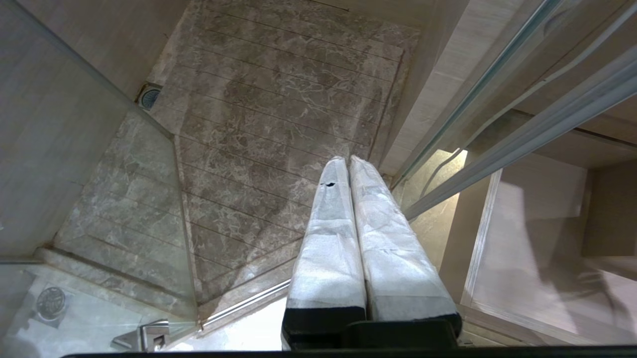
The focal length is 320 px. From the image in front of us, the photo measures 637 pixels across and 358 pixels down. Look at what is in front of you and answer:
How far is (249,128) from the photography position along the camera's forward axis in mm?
997

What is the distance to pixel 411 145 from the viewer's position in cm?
73.5

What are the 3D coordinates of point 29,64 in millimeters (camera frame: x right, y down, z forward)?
(-414, -173, 471)

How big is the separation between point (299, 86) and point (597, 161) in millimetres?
784

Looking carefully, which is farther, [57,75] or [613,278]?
[613,278]

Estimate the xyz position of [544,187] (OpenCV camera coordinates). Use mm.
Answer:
(509, 8, 720)

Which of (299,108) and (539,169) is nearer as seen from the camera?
(539,169)

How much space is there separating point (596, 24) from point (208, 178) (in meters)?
0.884

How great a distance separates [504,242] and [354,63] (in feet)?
2.295

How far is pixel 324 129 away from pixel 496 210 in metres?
0.524

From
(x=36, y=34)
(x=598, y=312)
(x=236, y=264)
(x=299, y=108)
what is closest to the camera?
(x=36, y=34)

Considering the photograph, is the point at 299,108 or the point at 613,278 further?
the point at 299,108

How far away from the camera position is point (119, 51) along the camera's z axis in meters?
0.915

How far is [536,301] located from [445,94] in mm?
482

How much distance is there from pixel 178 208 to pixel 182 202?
21 millimetres

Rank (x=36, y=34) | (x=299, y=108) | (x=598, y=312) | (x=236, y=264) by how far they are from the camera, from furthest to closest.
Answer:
(x=299, y=108) → (x=236, y=264) → (x=598, y=312) → (x=36, y=34)

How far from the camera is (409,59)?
3.480 ft

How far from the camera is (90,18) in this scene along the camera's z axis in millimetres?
793

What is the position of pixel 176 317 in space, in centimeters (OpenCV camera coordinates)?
(-32.1, 30.8, 74.7)

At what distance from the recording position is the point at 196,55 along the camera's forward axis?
1067 mm

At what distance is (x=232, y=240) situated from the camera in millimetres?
911

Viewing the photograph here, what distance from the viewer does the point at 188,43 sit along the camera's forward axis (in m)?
1.082

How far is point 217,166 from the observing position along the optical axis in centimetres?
96.4
